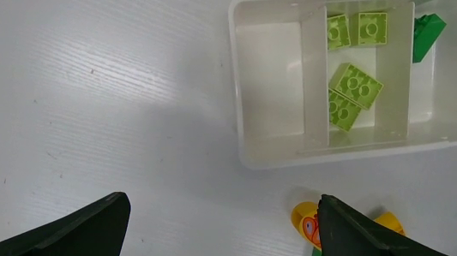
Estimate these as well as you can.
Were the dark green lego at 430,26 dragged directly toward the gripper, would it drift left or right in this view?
Left.
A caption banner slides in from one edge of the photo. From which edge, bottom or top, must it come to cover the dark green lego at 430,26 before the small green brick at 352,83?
Top.
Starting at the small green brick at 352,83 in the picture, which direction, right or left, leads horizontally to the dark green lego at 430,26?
Right.
